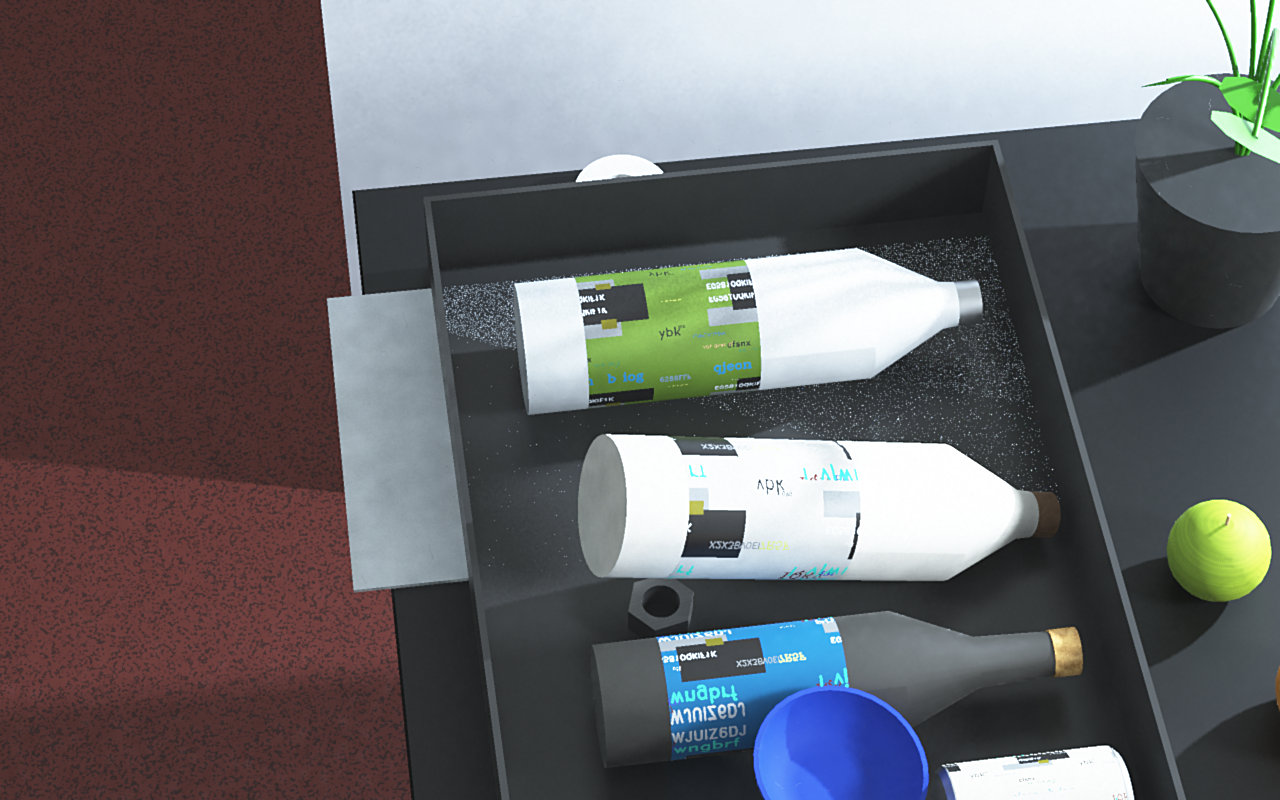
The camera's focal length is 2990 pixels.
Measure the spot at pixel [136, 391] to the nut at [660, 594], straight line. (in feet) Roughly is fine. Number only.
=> 4
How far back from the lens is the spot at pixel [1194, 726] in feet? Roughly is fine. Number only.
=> 6
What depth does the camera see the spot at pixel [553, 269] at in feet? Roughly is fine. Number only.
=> 7
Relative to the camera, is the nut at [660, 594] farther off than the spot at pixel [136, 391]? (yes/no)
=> no
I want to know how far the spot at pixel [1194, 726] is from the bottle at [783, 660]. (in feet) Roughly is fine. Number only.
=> 1
